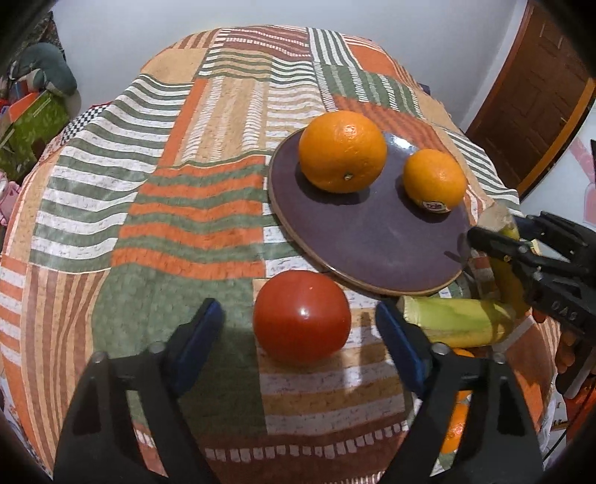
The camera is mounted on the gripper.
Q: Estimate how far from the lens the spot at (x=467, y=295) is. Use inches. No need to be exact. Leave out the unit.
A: 6
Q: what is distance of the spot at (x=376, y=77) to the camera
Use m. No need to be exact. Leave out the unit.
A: 0.35
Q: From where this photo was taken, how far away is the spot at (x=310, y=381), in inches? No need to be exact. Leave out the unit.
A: 4
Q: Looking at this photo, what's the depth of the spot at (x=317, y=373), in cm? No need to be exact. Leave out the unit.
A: 11
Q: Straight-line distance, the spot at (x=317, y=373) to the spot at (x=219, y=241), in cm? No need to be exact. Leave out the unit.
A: 11
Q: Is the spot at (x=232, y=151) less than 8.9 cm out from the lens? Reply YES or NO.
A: NO
